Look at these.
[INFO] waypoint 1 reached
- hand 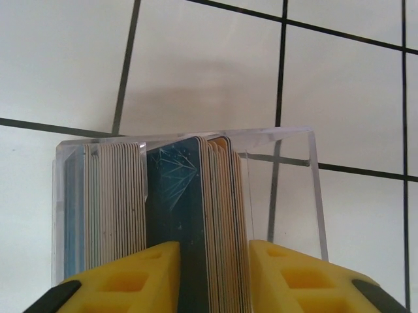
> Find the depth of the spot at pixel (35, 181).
13.7 cm
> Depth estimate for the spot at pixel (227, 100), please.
16.4 cm
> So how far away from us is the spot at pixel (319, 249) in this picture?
16.3 cm
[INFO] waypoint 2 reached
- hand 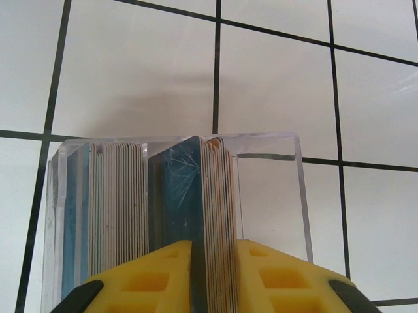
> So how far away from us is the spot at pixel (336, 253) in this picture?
18.1 cm
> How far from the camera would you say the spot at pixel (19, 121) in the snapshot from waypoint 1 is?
14.0 cm
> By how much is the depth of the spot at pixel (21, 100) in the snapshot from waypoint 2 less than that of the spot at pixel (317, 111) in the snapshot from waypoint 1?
3.1 cm
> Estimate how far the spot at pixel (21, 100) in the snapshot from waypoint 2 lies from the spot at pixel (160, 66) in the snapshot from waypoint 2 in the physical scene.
8.4 cm
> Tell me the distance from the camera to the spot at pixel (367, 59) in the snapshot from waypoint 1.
19.0 cm
